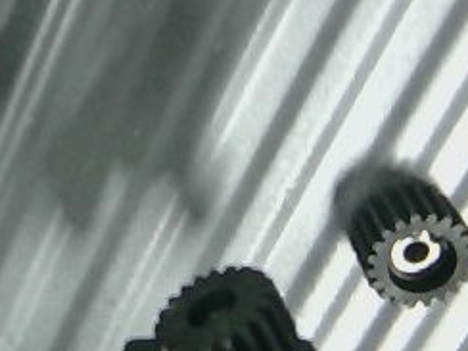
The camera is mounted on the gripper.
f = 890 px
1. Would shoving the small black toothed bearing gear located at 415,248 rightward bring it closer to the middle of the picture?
No
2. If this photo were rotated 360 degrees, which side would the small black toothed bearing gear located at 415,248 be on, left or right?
Right
